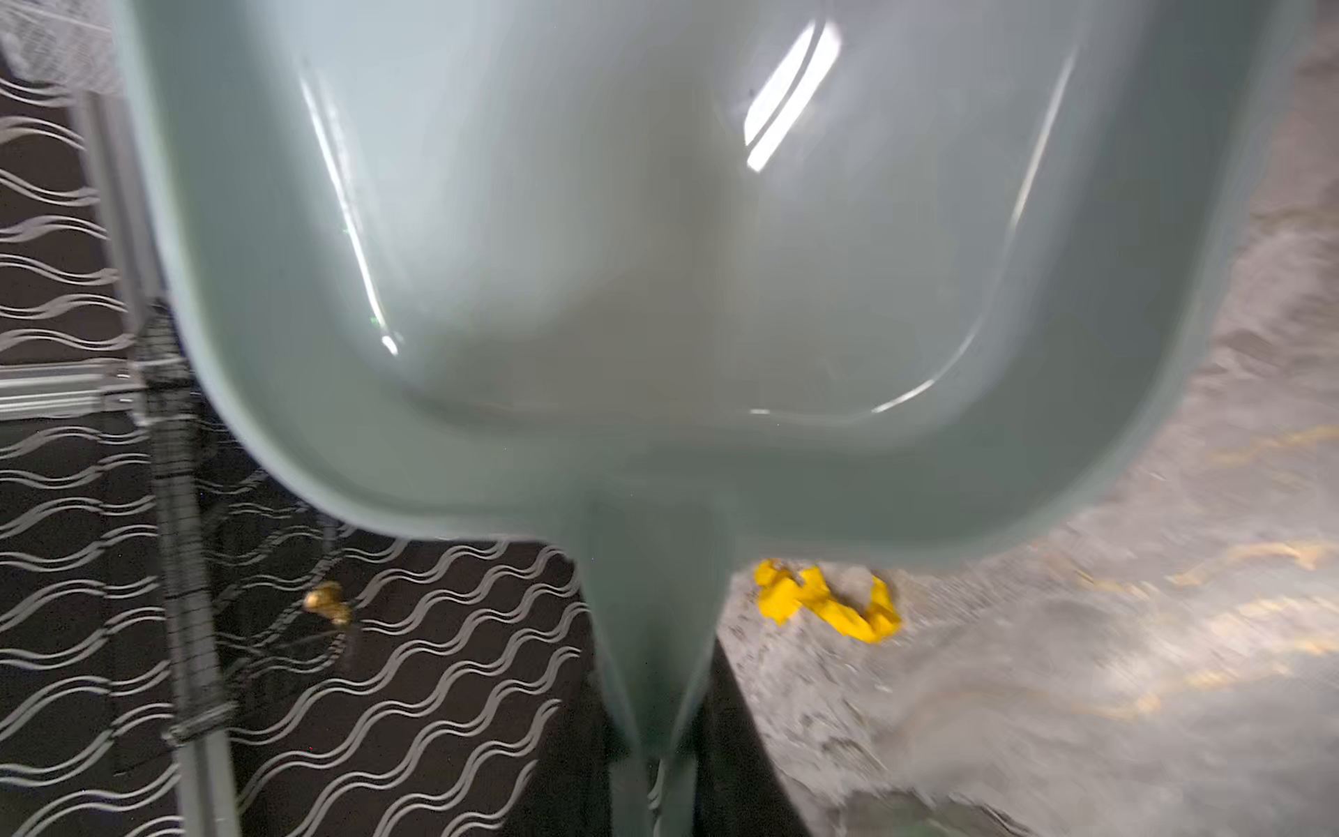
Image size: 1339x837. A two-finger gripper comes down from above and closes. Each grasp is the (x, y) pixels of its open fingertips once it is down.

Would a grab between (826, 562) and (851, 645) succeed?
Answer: Yes

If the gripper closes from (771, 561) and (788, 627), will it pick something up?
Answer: No

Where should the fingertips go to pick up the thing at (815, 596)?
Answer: [[809, 625], [847, 573]]

